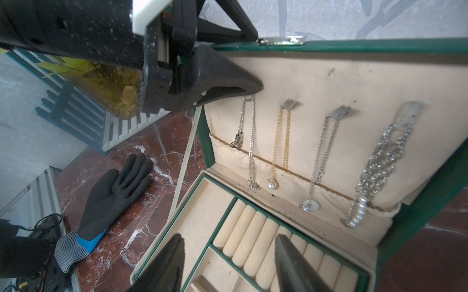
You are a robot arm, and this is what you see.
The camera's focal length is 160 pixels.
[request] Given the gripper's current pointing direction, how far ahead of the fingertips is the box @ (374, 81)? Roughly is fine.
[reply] 51 mm
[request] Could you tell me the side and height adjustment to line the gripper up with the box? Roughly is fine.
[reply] right: 93 mm; up: 76 mm
